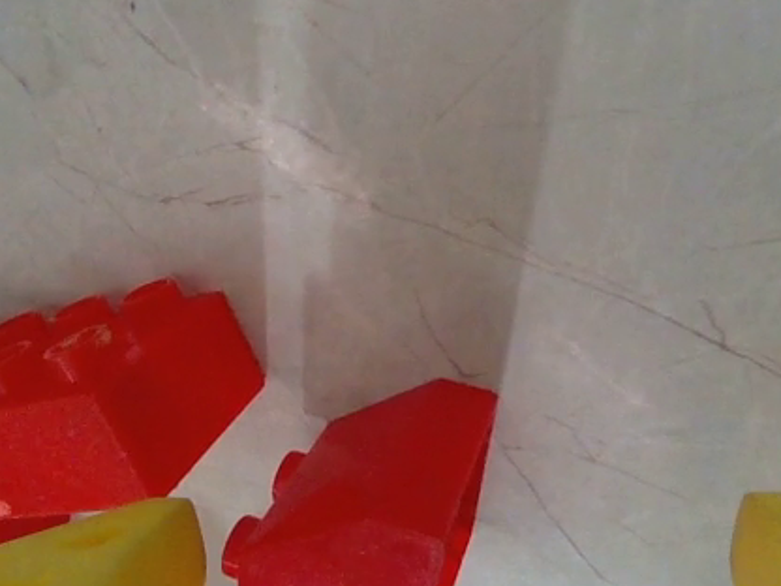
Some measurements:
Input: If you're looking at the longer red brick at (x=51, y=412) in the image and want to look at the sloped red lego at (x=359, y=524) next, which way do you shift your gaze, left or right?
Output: Right.
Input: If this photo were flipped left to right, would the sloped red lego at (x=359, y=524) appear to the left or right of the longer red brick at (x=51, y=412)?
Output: Left.
